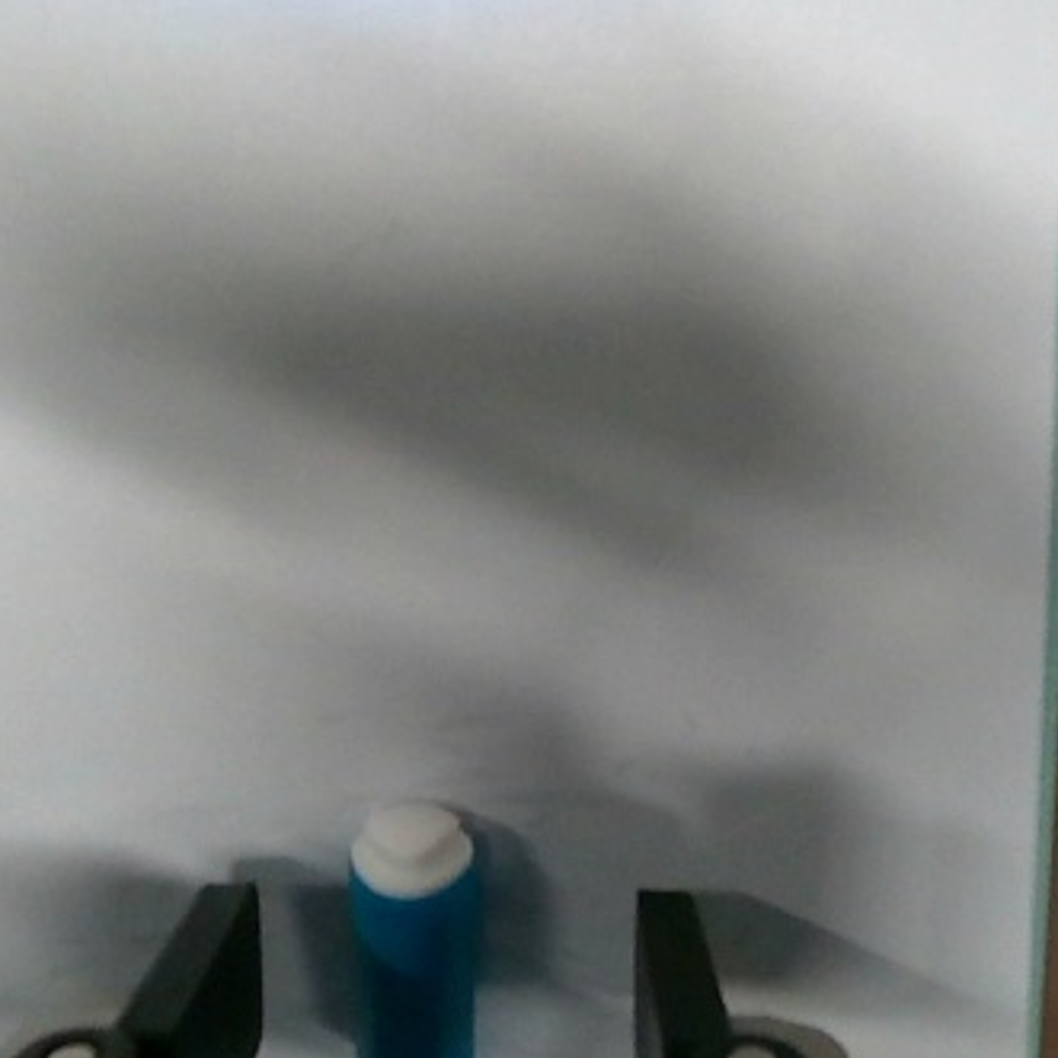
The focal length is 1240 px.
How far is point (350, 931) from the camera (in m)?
0.166
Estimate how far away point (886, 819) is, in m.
0.160
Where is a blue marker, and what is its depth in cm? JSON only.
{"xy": [410, 1030], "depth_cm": 15.3}
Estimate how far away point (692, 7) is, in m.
0.135
